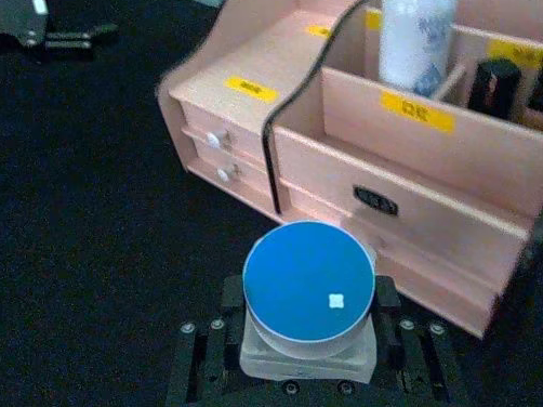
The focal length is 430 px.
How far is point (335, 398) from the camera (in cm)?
9.9
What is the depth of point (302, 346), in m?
0.132
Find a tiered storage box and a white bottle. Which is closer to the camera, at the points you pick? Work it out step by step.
Tiered storage box: at (422, 157), depth ~ 28.8 cm
White bottle: at (419, 4), depth ~ 24.2 cm
Compare the depths: 24.2 < 28.8
Answer: white bottle
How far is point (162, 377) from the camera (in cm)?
26.0
